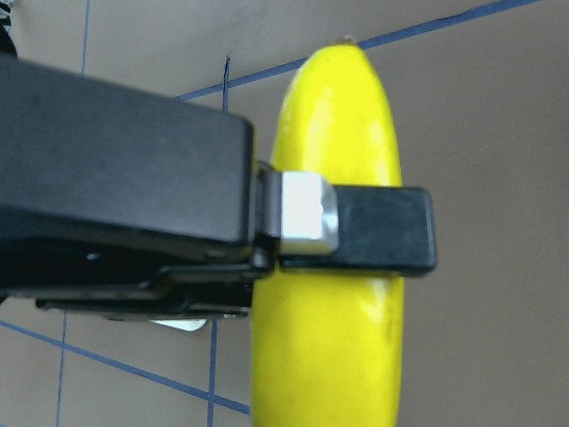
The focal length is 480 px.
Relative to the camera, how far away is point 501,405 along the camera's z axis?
1.253 ft

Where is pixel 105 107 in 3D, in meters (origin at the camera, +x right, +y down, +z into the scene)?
(-0.033, -0.020, 0.088)

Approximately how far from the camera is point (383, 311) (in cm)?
12.2

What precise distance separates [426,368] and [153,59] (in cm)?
58.8

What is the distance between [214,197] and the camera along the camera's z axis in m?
0.091

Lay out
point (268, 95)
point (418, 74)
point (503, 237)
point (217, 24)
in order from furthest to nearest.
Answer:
point (217, 24) > point (268, 95) > point (418, 74) > point (503, 237)

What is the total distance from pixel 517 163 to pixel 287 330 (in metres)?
0.330

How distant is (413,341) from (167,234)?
387 mm

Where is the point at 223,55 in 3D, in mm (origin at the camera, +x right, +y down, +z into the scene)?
(-81, -210, 630)

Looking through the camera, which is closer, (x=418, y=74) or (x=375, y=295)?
(x=375, y=295)

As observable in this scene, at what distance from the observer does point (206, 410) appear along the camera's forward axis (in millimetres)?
597

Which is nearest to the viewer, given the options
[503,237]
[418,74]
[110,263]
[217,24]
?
[110,263]

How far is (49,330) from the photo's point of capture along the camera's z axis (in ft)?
2.910

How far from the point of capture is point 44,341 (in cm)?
89.9

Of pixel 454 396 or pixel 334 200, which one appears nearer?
pixel 334 200

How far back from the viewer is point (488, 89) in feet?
1.328

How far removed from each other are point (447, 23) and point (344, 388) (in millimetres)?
404

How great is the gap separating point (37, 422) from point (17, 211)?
3.233 feet

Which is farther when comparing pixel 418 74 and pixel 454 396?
pixel 418 74

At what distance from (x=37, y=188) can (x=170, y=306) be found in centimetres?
5.9

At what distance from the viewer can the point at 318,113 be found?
135 millimetres

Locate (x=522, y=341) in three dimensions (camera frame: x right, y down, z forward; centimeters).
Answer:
(18.3, 9.9, 37.5)

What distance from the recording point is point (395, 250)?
0.381ft
